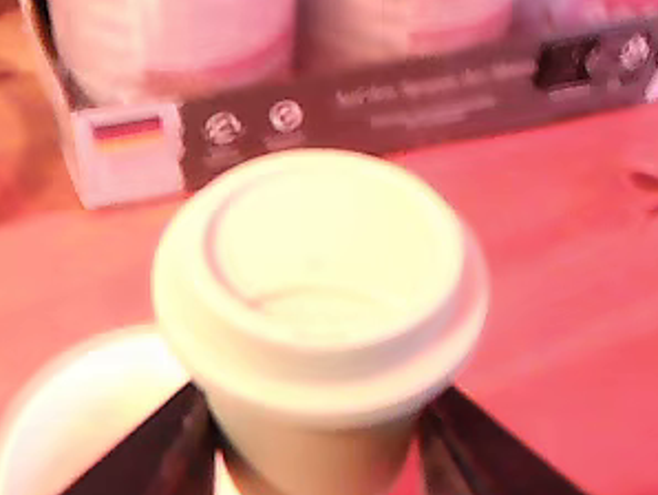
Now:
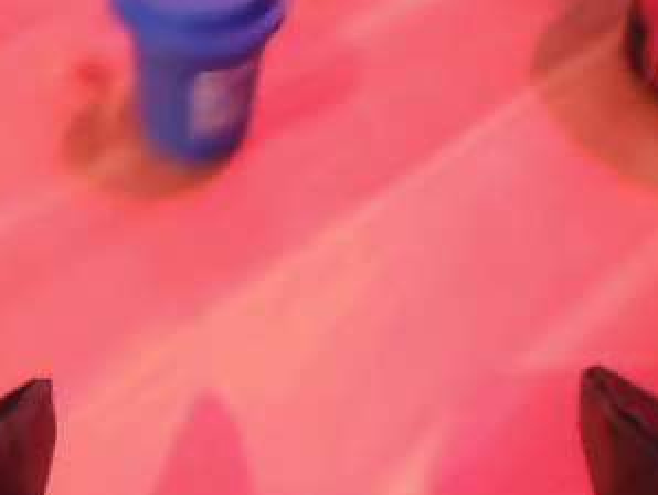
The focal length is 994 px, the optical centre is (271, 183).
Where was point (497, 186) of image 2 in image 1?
out of view
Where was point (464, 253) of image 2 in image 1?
out of view
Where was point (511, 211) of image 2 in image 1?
out of view
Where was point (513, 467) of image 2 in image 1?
out of view
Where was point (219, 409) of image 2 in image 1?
out of view
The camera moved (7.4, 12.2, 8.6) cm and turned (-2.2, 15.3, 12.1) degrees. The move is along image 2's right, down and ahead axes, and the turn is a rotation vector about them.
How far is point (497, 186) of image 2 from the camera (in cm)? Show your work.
Match in image 1: out of view, so can't triangulate
Estimated depth ≈ 21.9 cm
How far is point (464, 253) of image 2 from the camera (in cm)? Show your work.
Match in image 1: out of view, so can't triangulate
Estimated depth ≈ 20.5 cm
